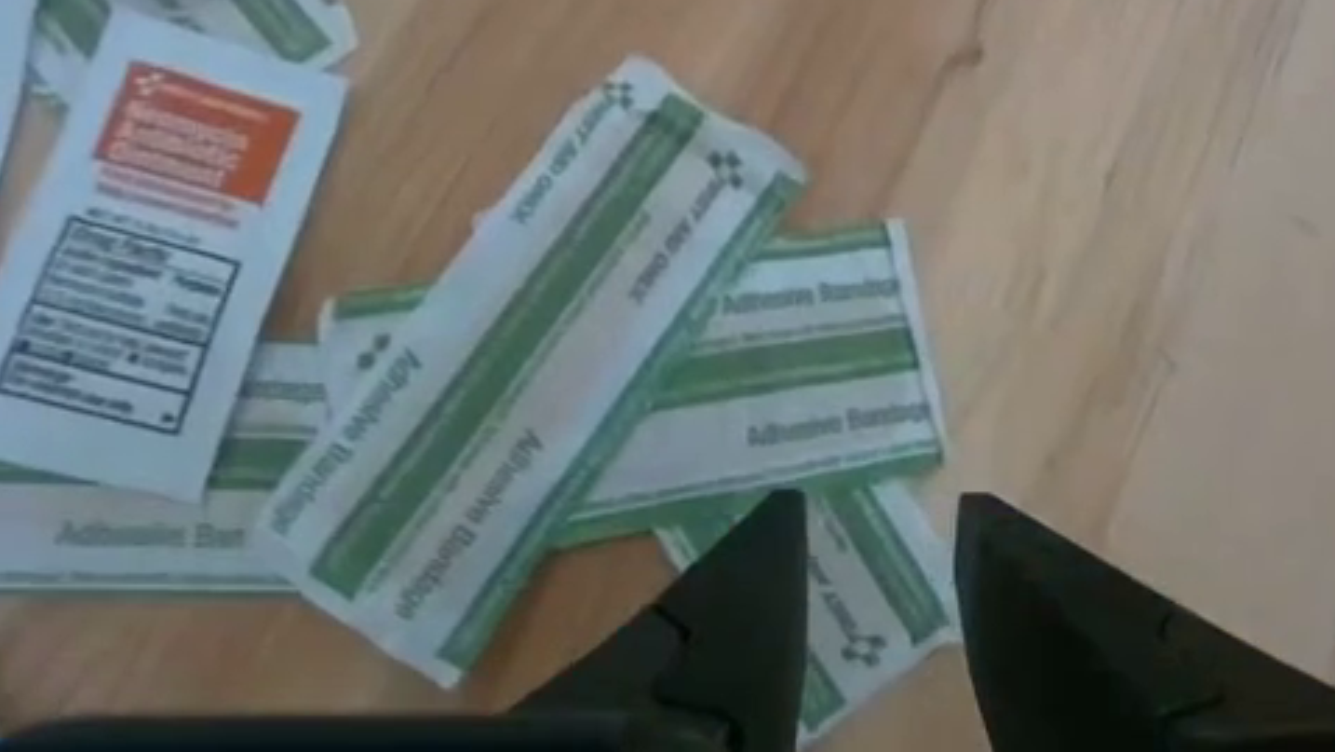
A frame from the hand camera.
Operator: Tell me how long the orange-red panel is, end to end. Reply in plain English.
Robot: Around 0.9 in, longest side.
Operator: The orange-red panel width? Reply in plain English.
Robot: My estimate is 0.6 in.
